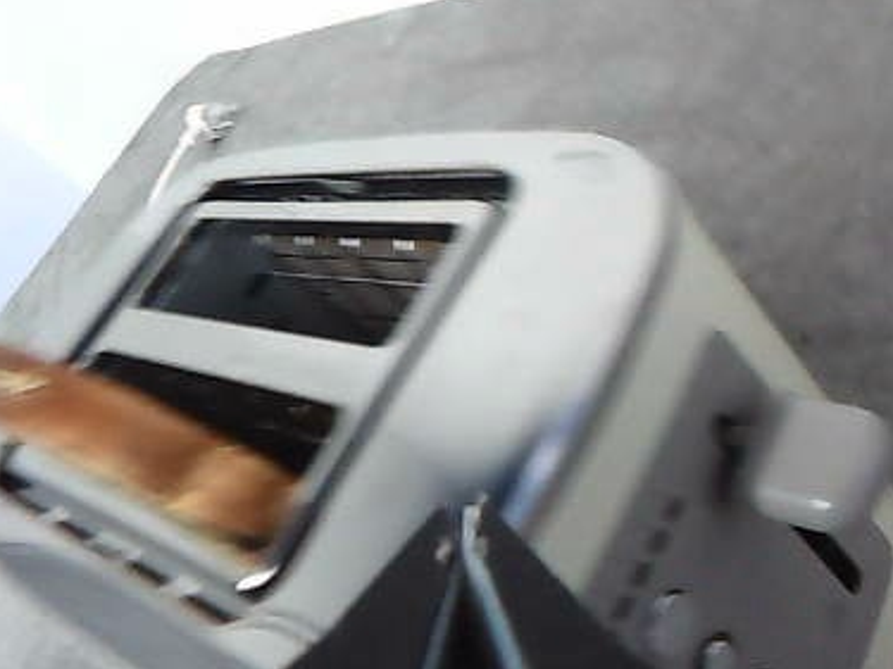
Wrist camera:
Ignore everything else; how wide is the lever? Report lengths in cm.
2.7 cm
